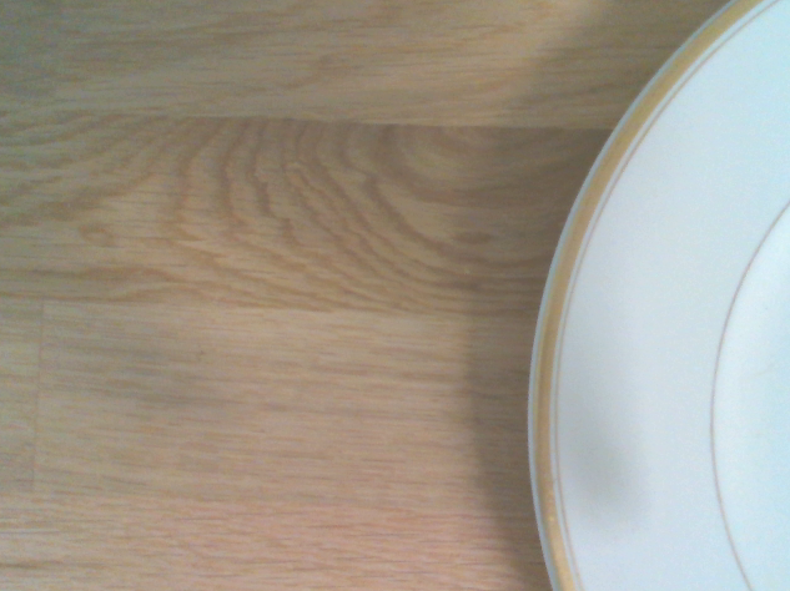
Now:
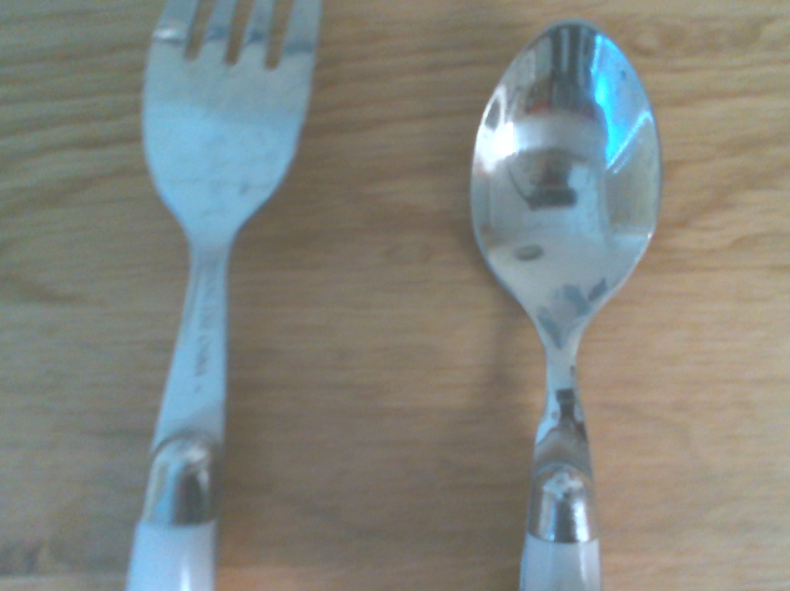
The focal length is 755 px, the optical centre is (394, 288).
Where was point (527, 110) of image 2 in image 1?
out of view
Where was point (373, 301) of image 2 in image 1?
out of view
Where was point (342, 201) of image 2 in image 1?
out of view
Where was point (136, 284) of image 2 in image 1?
out of view
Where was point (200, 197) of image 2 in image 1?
out of view
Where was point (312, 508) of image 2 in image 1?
out of view
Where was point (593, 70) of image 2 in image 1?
out of view
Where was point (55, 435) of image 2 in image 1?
out of view
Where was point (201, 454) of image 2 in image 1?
out of view
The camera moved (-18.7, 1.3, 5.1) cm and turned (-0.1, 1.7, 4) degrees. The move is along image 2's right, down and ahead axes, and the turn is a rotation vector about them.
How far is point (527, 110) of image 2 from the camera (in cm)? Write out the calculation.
Match in image 1: out of view, so can't triangulate
Estimated depth ≈ 13.6 cm
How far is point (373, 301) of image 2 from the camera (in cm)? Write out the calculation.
Match in image 1: out of view, so can't triangulate
Estimated depth ≈ 14.8 cm
